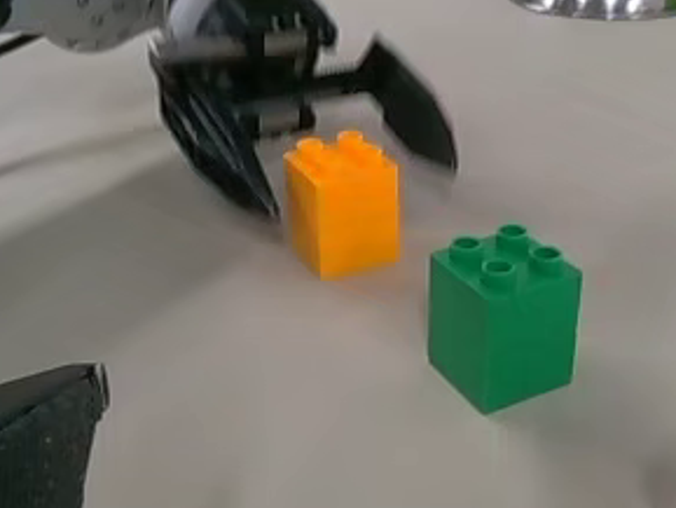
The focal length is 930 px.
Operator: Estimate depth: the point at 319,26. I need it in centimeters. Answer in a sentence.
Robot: The z-distance from the camera to the point at 319,26 is 38.1 cm.
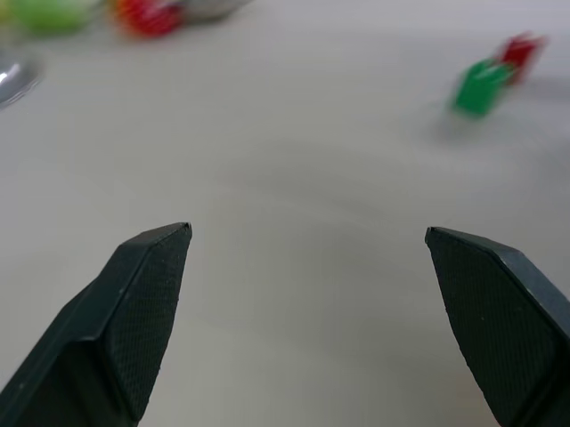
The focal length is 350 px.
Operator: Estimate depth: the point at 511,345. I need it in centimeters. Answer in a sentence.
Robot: The z-distance from the camera to the point at 511,345 is 6.6 cm.
